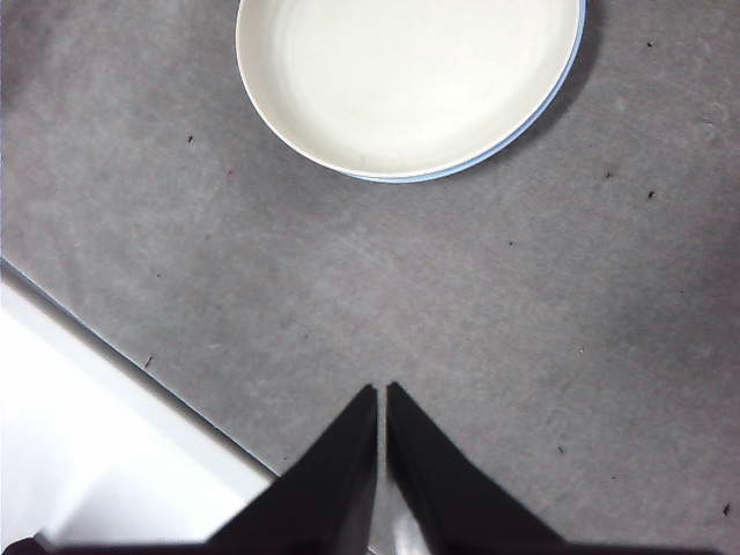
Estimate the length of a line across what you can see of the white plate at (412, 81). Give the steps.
Actual size ≈ 18.9 cm
Edge pixels: (246, 91), (557, 91)
Apparent size = 557 − 246 = 311 px
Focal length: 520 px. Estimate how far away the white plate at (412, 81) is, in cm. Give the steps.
Depth = focal length × actual size / apparent size = 520 × 18.9 / 311 = 31.6 cm
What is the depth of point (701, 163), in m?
0.28
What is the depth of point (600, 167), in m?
0.30
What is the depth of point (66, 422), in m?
0.37
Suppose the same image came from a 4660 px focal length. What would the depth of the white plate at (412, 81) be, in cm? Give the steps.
Depth = focal length × actual size / apparent size = 4660 × 18.9 / 311 = 283.2 cm
